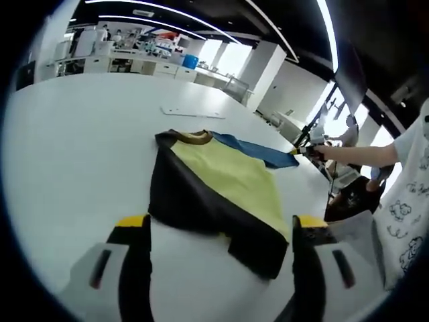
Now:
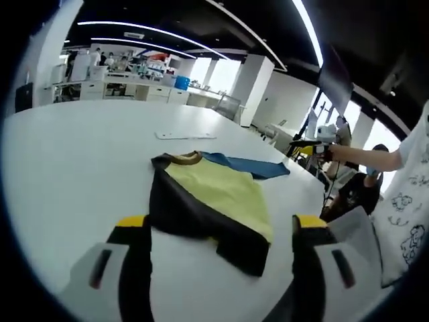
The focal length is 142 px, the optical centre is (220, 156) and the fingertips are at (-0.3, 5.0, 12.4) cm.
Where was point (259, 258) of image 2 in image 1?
[274, 259]
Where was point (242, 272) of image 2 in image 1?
[254, 274]
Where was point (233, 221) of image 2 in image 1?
[247, 214]
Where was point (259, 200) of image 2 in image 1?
[273, 191]
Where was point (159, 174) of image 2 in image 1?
[163, 152]
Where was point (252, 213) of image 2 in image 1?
[266, 206]
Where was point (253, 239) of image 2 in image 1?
[269, 237]
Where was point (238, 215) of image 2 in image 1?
[252, 207]
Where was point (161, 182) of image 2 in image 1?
[166, 161]
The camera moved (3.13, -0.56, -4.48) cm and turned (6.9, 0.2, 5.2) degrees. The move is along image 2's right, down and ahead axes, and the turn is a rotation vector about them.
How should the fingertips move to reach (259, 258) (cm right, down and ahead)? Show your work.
In image 1: (274, 259)
Lens distortion: too large to triangulate
Depth by eye ~ 18.7 cm
Right of the camera ~ 6.5 cm
Down from the camera ~ 17.2 cm
Offset = (right, down, depth) - fingertips = (6.5, 17.2, 18.7) - (-0.3, 5.0, 12.4) = (6.8, 12.2, 6.3) cm
Between the fingers? no
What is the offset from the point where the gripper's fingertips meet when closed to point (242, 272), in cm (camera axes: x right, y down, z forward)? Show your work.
In image 1: (254, 274)
Lens distortion: too large to triangulate
Depth by eye ~ 18.1 cm
Right of the camera ~ 3.8 cm
Down from the camera ~ 20.0 cm
Offset = (right, down, depth) - fingertips = (3.8, 20.0, 18.1) - (-0.3, 5.0, 12.4) = (4.1, 15.0, 5.7) cm
Between the fingers? no
